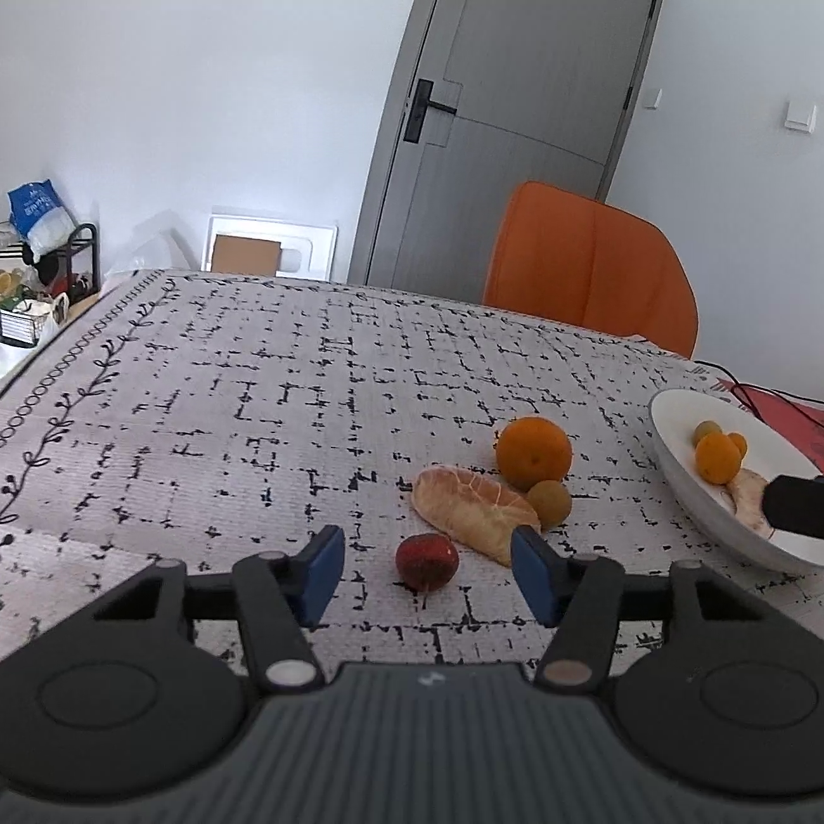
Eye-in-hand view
Need depth of the orange at (531,450) from the camera. Around 10 inches.
Tell which is farther away: the plate or the small dark red fruit. The plate.
Let's figure out how wide the small dark red fruit is. Around 1 inch.
